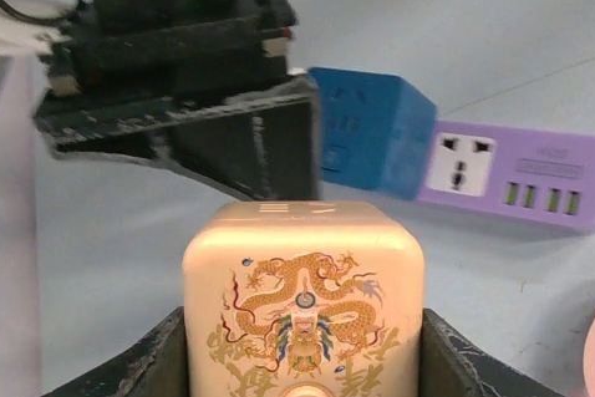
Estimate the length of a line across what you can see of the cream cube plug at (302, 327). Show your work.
True span ≈ 5.4 cm
Edges: (186, 327), (420, 327)
Span in the image = 420 − 186 = 234 px
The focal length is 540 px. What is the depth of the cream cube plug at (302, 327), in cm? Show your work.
Depth = focal length × true span / span in the image = 540 × 5.4 / 234 = 12.5 cm
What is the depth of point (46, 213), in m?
0.543
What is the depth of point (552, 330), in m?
0.305
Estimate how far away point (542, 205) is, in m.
0.286
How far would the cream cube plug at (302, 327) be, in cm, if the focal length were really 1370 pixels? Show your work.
Depth = focal length × true span / span in the image = 1370 × 5.4 / 234 = 31.6 cm
